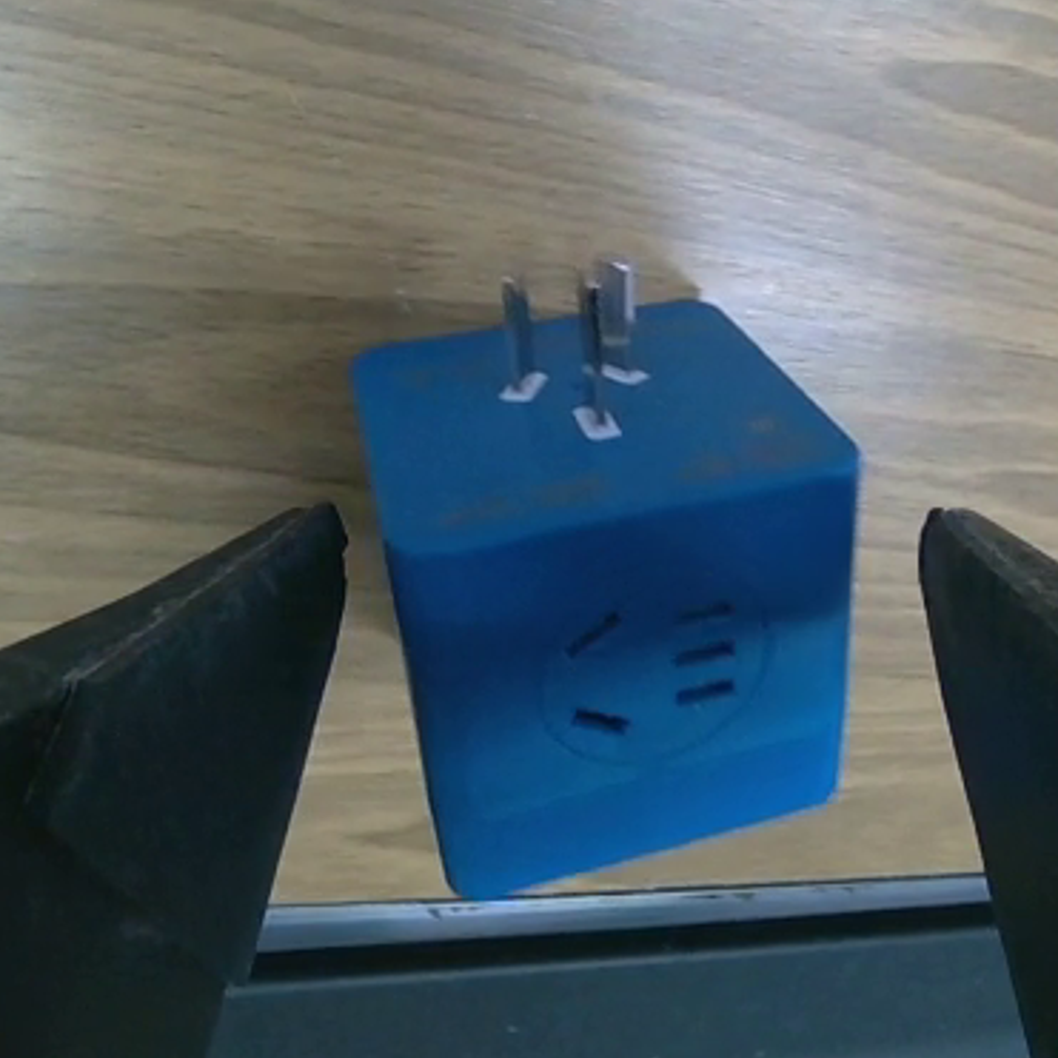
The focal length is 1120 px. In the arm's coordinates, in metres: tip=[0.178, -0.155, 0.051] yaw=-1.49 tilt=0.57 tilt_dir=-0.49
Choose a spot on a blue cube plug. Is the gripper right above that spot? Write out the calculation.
Blue cube plug: at (605, 580)
Going straight down, the gripper lands at: (631, 531)
Error right in the picture ≈ -0.009 m
Error up in the picture ≈ 0.006 m (as if seen from straight overhead; perspective puts the point's pixel below the landing spot)
Picture right, in the arm's axes = (cos(yaw), sin(yaw)) = (cos(-1.49), sin(-1.49)) = (0.081, -0.997)
Picture up, in the arm's axes = (-sin(yaw), cos(yaw)) = (0.997, 0.081)
Move = error right · picture right + error up · picture up = -0.009 · (0.081, -0.997) + 0.006 · (0.997, 0.081) = (0.005, 0.009) m
Target = tip + move = (0.178, -0.155) + (0.005, 0.009) = (0.183, -0.146) m
Length of the move = √(0.005² + 0.009²) = 0.010 m
Lined up (within 0.02 m)? 0.010 < 0.02, so yes
